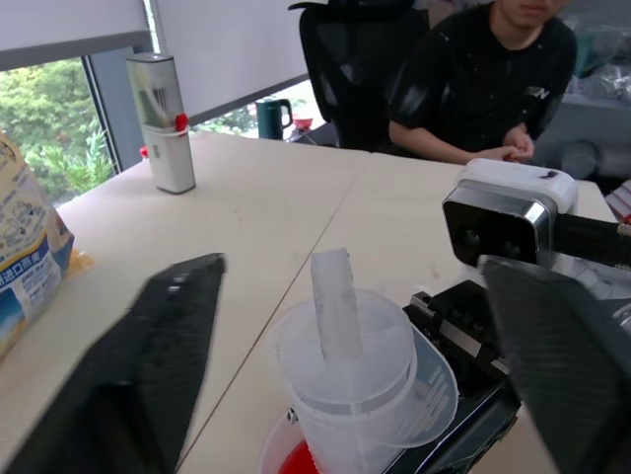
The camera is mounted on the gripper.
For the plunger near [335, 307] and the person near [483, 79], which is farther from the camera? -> the person
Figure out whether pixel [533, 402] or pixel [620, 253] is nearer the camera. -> pixel [533, 402]
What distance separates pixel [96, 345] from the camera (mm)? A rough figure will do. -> 63 millimeters
